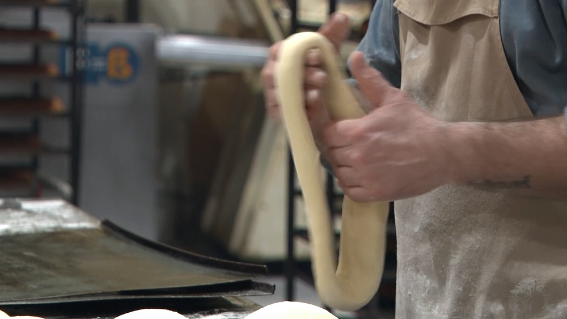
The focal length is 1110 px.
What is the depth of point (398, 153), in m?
1.064
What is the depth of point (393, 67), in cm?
133.7
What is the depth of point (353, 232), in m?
1.226
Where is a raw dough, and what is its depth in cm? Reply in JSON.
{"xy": [309, 173], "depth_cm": 117.5}
